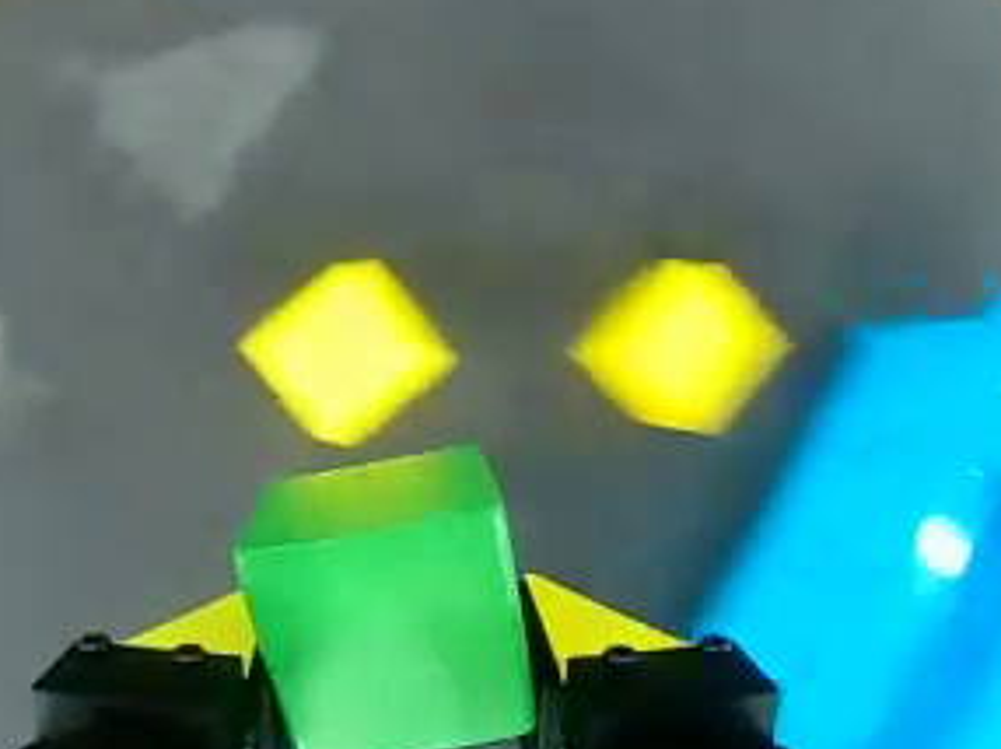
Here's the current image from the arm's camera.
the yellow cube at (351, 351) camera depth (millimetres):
160
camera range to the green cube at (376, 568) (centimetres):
8.8
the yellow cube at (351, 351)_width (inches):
1.4
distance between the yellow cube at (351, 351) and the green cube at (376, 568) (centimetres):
7.6
